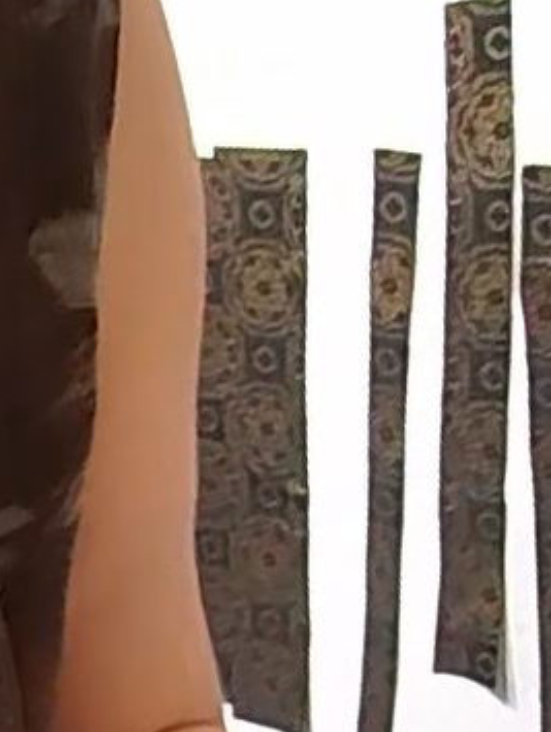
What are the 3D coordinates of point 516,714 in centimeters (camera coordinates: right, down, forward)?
(15.6, 22.5, 83.2)

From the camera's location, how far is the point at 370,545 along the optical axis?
0.868 meters

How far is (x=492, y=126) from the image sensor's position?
0.769 metres

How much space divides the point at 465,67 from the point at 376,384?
0.201 metres

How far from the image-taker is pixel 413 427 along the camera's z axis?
2.737 feet

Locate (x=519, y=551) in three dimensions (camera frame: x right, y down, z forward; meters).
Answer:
(0.152, 0.115, 0.810)

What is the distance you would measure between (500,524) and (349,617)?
13.6 centimetres

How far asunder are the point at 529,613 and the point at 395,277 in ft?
0.740

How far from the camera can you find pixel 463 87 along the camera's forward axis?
0.774 metres

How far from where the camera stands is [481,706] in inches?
33.24

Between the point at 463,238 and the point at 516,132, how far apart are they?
2.69 inches

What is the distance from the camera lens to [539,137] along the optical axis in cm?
75.9

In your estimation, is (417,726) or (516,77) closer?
(516,77)

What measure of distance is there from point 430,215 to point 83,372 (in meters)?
0.562

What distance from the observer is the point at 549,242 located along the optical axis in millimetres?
765

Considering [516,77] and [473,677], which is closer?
[516,77]

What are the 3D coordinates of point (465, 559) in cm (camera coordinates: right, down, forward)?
(12.1, 12.3, 82.9)

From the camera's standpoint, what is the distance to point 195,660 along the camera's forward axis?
0.383m

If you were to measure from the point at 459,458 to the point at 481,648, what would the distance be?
126 mm

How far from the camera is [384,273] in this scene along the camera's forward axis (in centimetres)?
82.2
